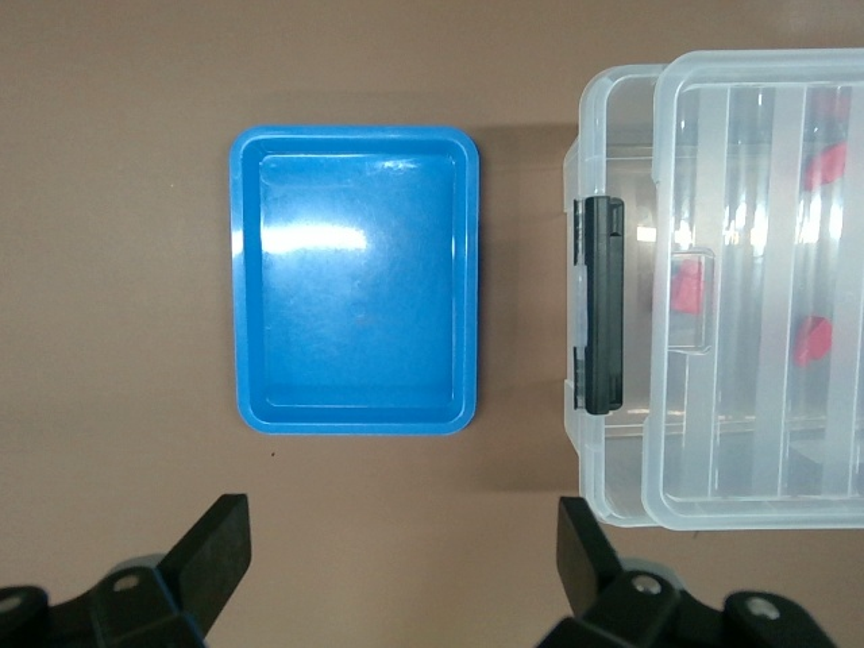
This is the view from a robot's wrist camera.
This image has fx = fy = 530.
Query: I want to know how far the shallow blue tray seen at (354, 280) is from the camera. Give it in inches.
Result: 23.2 inches.
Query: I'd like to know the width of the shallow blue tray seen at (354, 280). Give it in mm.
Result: 267 millimeters.
